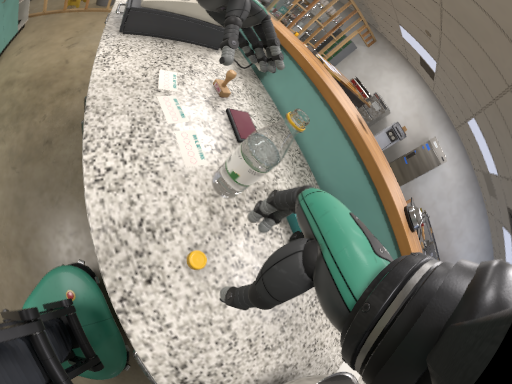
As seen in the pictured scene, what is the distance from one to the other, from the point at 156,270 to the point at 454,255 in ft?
23.236

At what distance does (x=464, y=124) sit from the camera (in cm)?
237.5

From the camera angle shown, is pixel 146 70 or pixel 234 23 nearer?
pixel 234 23

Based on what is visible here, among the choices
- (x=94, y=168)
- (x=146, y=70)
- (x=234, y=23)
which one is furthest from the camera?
(x=146, y=70)

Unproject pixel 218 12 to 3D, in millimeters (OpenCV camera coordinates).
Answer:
(-54, -260, 196)

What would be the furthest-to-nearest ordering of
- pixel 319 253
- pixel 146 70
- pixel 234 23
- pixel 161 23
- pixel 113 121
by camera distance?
pixel 161 23 > pixel 146 70 > pixel 113 121 > pixel 234 23 > pixel 319 253

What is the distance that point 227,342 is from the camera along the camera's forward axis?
252 mm

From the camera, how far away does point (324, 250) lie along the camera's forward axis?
0.085 m

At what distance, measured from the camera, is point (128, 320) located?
0.615ft

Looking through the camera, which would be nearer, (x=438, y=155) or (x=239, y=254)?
(x=239, y=254)

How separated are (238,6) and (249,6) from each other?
0.017m

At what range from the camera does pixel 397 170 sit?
409.6cm

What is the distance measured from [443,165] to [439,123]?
3.836ft

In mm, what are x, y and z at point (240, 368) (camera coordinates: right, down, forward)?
(-26, 301, 238)

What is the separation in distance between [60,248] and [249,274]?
111.2 cm

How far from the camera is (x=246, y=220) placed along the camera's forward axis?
15.11 inches

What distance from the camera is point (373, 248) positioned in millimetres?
76

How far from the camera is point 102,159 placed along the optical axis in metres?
0.253

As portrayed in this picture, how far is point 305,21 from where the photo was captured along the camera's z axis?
5537 mm

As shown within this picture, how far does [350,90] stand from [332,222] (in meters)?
3.627

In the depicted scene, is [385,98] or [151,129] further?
[385,98]

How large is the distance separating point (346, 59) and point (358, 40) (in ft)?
2.861

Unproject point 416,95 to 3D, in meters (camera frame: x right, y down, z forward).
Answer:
(4.567, -2.746, 3.765)
